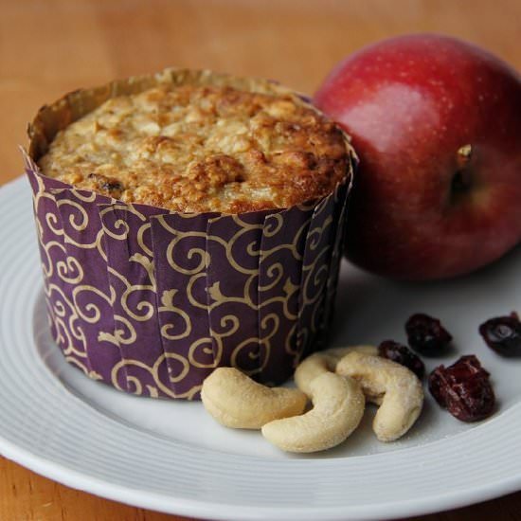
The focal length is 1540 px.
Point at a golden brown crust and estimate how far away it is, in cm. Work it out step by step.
Position in the image: (201, 149)
Edges: (50, 146), (346, 152)
Size in the image = √((346 - 50)² + (152 - 146)²) = 296 px
Actual size ≈ 6.6 cm
Depth = focal length × actual size / size in the image = 1540 × 6.6 / 296 = 34.3 cm
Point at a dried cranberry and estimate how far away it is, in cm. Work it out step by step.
Position in the image: (463, 389)
Edges: (439, 367), (491, 413)
Size in the image = √((491 - 439)² + (413 - 367)²) = 69 px
Actual size ≈ 1.5 cm
Depth = focal length × actual size / size in the image = 1540 × 1.5 / 69 = 33.5 cm
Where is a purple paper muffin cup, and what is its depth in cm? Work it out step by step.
Position in the image: (181, 271)
Edges: (36, 223), (329, 319)
Size in the image = √((329 - 36)² + (319 - 223)²) = 308 px
Actual size ≈ 6.6 cm
Depth = focal length × actual size / size in the image = 1540 × 6.6 / 308 = 33.0 cm
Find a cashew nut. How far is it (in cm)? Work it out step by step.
Position in the image: (247, 400)
Edges: (201, 392), (303, 408)
Size in the image = √((303 - 201)² + (408 - 392)²) = 103 px
Actual size ≈ 2.2 cm
Depth = focal length × actual size / size in the image = 1540 × 2.2 / 103 = 32.9 cm
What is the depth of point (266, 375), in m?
0.345
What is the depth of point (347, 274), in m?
0.393
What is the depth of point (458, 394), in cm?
33.2
